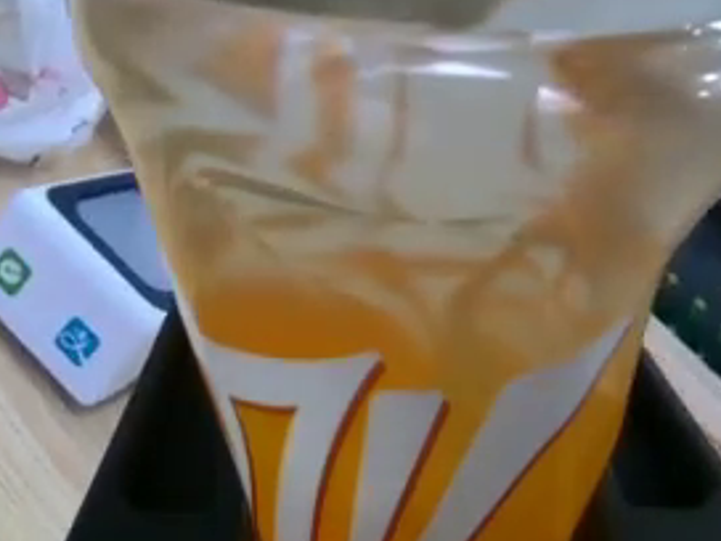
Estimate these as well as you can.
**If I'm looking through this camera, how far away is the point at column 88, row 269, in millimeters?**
Roughly 381 mm.

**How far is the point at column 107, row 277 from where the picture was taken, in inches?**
Roughly 15.0 in.

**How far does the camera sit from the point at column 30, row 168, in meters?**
Roughly 0.529 m.

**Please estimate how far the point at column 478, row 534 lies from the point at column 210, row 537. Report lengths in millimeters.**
Roughly 24 mm.

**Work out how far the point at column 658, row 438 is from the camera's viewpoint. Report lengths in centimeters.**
Roughly 8.8 cm.

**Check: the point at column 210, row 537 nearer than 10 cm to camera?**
Yes.

